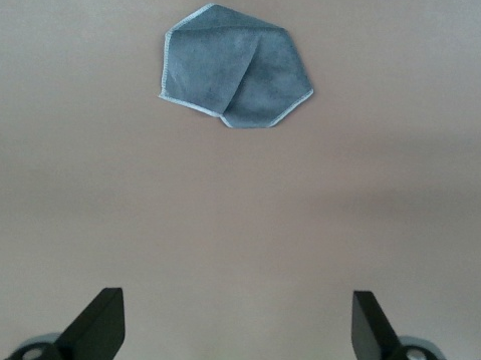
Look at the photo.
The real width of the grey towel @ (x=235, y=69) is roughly 14.4 cm.
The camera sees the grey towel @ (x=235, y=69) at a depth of 54.1 cm.
